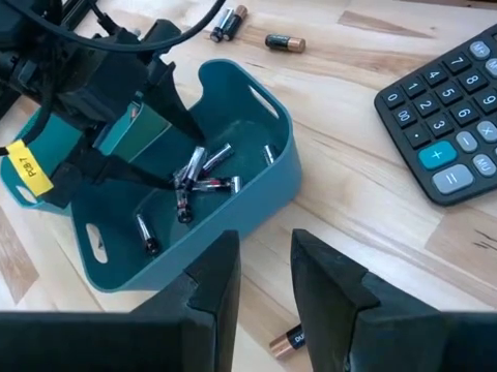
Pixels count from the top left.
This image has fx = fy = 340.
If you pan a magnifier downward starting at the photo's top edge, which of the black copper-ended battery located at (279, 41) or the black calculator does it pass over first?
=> the black copper-ended battery
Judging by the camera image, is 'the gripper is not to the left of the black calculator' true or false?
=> false
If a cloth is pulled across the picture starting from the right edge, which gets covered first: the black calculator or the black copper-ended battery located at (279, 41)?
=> the black calculator
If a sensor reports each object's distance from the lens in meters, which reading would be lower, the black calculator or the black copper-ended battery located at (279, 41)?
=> the black calculator
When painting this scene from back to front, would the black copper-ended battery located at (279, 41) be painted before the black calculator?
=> yes
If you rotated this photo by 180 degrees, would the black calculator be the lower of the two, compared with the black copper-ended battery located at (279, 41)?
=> no
